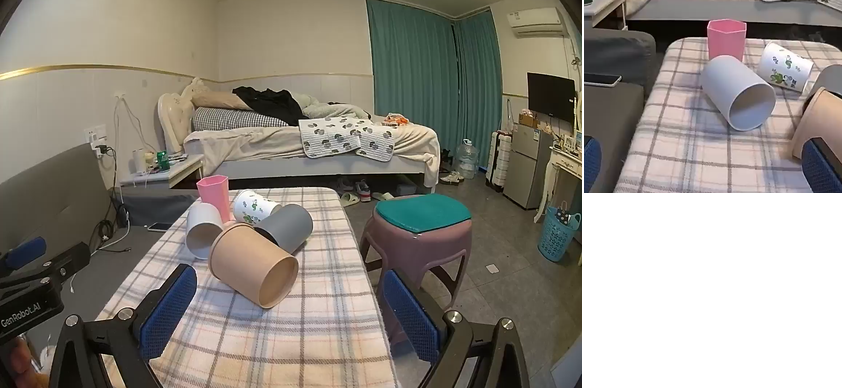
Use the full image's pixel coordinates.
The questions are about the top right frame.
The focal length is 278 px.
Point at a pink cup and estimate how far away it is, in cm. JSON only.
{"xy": [727, 39], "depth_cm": 42.1}
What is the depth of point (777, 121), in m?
0.368
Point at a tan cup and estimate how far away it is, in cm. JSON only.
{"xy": [839, 130], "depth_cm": 24.8}
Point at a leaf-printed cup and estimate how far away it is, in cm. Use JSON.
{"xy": [785, 67], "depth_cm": 41.5}
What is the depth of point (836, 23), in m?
1.506
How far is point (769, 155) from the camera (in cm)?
30.9
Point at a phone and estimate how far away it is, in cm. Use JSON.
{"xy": [595, 79], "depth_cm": 83.2}
